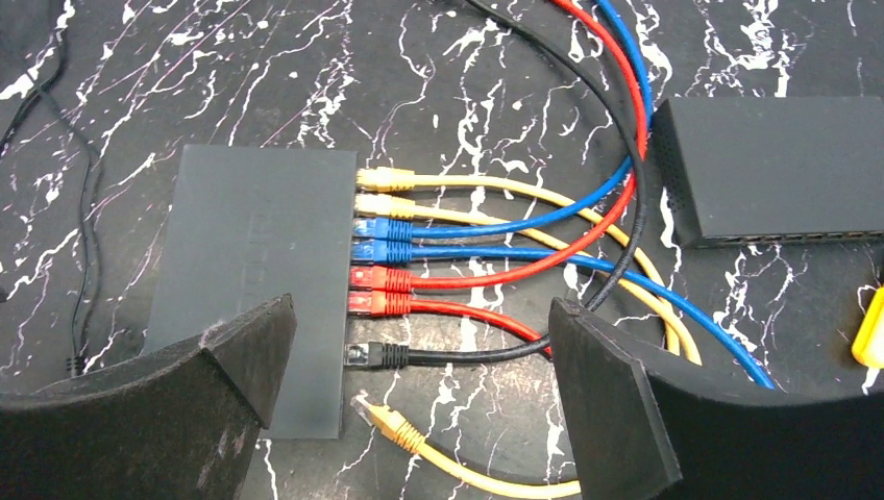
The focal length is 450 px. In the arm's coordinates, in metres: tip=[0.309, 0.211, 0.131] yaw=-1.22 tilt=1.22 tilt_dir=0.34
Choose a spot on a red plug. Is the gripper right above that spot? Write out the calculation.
Red plug: pixel (375, 302)
Where the gripper would land: (416, 351)
Gap right in the picture: about -0.022 m
Gap up in the picture: about 0.026 m
Picture right, in the arm's axes = (cos(yaw), sin(yaw)) = (cos(-1.22), sin(-1.22)) = (0.344, -0.939)
Picture up, in the arm's axes = (-sin(yaw), cos(yaw)) = (0.939, 0.344)
Move = gap right * picture right + gap up * picture up = -0.022 * (0.344, -0.939) + 0.026 * (0.939, 0.344) = (0.017, 0.030) m
Target = tip + move = (0.309, 0.211) + (0.017, 0.030) = (0.326, 0.241) m
Length of the move = sqrt(0.017^2 + 0.030^2) = 0.034 m
Lined up (within 0.02 m)? 0.034 >= 0.02, so no
